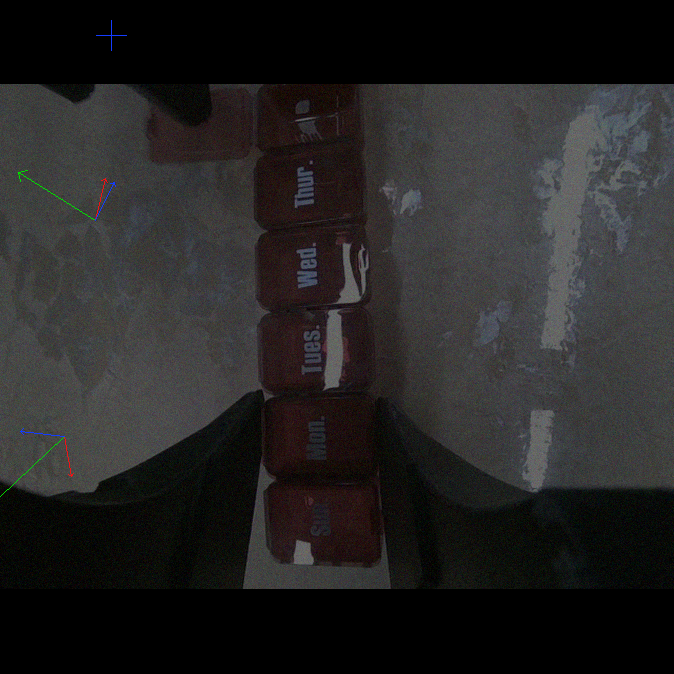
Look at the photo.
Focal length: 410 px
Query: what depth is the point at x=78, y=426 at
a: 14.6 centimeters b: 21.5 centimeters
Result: b
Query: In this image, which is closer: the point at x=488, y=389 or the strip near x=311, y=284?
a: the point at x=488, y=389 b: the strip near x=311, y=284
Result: b
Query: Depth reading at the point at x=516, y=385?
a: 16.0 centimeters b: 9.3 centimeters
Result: a
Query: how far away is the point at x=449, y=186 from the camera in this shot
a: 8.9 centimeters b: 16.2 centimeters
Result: b
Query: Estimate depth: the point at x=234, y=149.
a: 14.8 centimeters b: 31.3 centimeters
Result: a
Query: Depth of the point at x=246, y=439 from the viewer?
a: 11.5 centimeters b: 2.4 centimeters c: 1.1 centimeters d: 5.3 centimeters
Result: a
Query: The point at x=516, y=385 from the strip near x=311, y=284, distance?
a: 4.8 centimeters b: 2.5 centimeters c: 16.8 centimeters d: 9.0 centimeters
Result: d
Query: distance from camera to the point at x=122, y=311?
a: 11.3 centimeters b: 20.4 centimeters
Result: b
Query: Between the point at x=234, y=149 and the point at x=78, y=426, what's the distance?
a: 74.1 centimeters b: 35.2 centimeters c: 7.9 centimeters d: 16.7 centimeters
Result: d
